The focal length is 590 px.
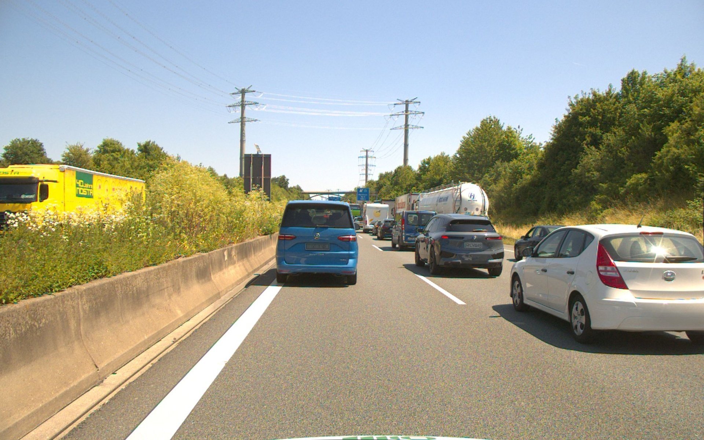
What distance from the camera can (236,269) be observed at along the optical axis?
14.1 m

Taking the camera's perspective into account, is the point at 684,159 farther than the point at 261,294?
Yes

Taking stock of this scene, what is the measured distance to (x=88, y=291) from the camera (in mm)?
5762

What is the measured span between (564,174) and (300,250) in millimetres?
42736

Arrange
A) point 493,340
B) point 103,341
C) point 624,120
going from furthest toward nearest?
point 624,120
point 493,340
point 103,341

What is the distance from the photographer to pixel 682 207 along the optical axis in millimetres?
30965

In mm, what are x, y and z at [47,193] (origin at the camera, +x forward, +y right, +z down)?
(29687, -15561, -1080)

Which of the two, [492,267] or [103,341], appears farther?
[492,267]

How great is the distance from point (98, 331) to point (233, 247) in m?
8.32

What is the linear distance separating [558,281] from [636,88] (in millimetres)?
49299

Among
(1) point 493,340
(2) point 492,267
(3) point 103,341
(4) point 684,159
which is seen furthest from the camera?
(4) point 684,159

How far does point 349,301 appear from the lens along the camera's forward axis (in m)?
10.8

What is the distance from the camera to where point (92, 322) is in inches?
226

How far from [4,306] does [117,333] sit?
75.0 inches

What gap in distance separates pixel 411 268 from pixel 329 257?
5997 millimetres

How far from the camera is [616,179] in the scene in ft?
151

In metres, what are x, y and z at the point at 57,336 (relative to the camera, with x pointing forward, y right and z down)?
(4.97, -2.52, 0.96)

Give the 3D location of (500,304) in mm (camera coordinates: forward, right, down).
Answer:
(10902, 2624, 1545)

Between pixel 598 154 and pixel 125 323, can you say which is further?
pixel 598 154

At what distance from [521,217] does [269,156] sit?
3650 centimetres

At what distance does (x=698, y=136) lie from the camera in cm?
3502

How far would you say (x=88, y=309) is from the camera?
5.69 meters

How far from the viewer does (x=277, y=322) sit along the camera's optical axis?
8625 millimetres
